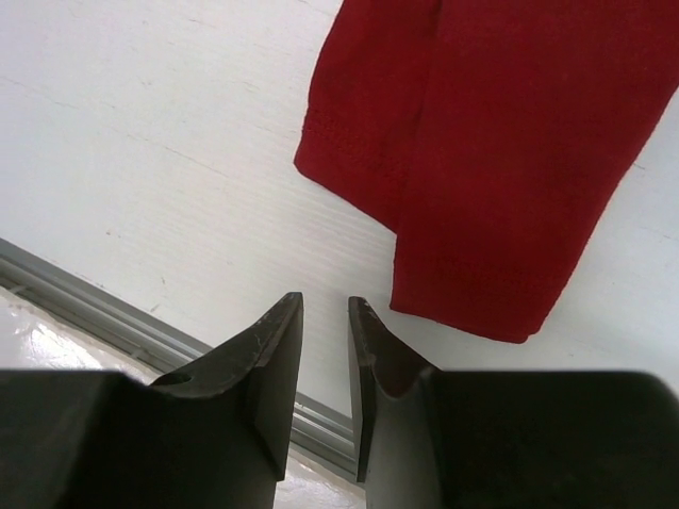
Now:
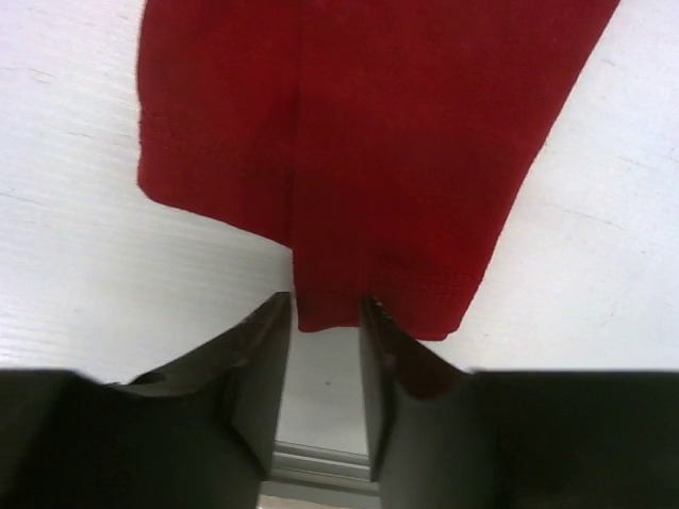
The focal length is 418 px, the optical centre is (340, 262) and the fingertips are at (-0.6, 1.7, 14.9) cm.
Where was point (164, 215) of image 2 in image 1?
[307, 192]
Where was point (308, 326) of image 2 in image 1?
[397, 305]
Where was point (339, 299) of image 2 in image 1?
[430, 282]
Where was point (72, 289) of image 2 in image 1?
[227, 245]
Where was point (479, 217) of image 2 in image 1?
[567, 225]
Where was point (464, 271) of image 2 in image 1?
[547, 271]
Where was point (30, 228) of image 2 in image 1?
[214, 193]
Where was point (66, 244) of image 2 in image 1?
[234, 208]
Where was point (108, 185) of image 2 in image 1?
[272, 167]
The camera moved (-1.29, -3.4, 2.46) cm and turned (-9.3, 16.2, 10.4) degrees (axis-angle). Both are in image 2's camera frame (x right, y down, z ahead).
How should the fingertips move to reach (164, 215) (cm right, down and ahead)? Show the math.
Same point in image 1: (307, 192)
Lens distortion: small
Without the rotation = (307, 192) rotated by (9.3, -16.2, -10.4) degrees = (157, 131)
Parallax in y = 131 − 215 = -84 px
Pixels from centre = 131 − 262 = -131 px
Depth = (focal length × move down − pixels from centre × move ahead) ÷ parallax = (418 × (-3.4) − (-131) × 2.46) ÷ (-84) = (-1421.2 − (-322.26)) ÷ (-84) = -1098.94 ÷ (-84) = 13.1 cm
Right of the camera = (x − centre x) × depth ÷ focal length = (164 − 340) × 13.1 ÷ 418 = -5.5 cm
Down from the camera = (y − centre y) × depth ÷ focal length = (215 − 262) × 13.1 ÷ 418 = -1.5 cm
From the fingertips = (right, down, depth) − fingertips = (-5.5, -1.5, 13.1) − (-0.6, 1.7, 14.9) = (-4.9, -3.2, -1.8) cm
Between the fingers? no
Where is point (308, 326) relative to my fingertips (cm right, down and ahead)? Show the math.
Same point in image 1: (397, 305)
Lens distortion: small
Without the rotation = (397, 305) rotated by (9.3, -16.2, -10.4) degrees = (279, 237)
Parallax in y = 237 − 326 = -89 px
Pixels from centre = 237 − 262 = -25 px
Depth = (focal length × move down − pixels from centre × move ahead) ÷ parallax = (418 × (-3.4) − (-25) × 2.46) ÷ (-89) = (-1421.2 − (-61.5)) ÷ (-89) = -1359.7 ÷ (-89) = 15.3 cm
Right of the camera = (x − centre x) × depth ÷ focal length = (308 − 340) × 15.3 ÷ 418 = -1.2 cm
Down from the camera = (y − centre y) × depth ÷ focal length = (326 − 262) × 15.3 ÷ 418 = 2.3 cm
From the fingertips = (right, down, depth) − fingertips = (-1.2, 2.3, 15.3) − (-0.6, 1.7, 14.9) = (-0.6, 0.6, 0.4) cm
Between the fingers? yes
